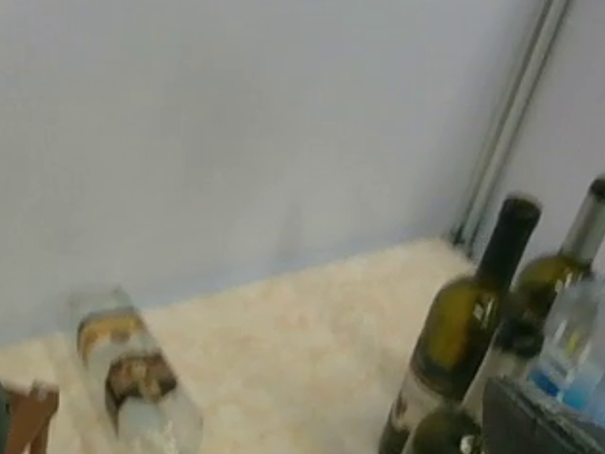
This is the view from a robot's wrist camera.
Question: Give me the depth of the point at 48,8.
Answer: 672 mm

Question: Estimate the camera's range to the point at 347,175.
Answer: 992 mm

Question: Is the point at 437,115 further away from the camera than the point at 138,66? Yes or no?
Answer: yes

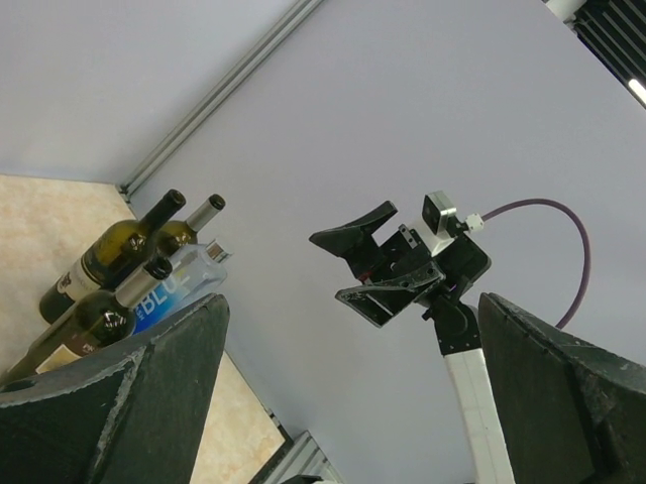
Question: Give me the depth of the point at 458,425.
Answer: 878 mm

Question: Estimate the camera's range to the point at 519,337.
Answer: 107 mm

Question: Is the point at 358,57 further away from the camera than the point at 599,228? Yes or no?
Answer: yes

